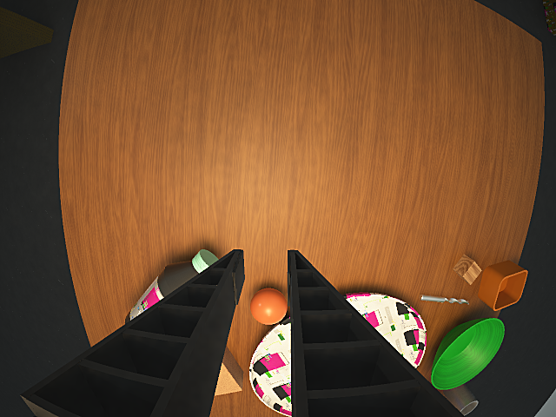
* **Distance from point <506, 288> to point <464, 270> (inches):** 5.9 inches
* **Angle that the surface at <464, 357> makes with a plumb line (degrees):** 45 deg
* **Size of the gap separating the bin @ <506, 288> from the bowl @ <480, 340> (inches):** 0.4 inches
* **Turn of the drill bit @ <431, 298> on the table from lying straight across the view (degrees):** 15 deg
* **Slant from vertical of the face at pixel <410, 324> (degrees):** 64 deg
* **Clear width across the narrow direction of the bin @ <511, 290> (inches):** 2.1 inches
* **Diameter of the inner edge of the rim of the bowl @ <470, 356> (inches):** 5.8 inches
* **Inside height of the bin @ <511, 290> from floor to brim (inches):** 1.5 inches
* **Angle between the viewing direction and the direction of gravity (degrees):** 14 deg
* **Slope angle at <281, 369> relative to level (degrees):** 0 deg
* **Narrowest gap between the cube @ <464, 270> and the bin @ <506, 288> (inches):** 1.5 inches
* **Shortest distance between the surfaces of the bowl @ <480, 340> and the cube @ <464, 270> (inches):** 2.5 inches
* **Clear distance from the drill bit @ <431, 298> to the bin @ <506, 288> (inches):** 1.0 inches
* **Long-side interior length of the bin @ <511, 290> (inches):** 2.6 inches
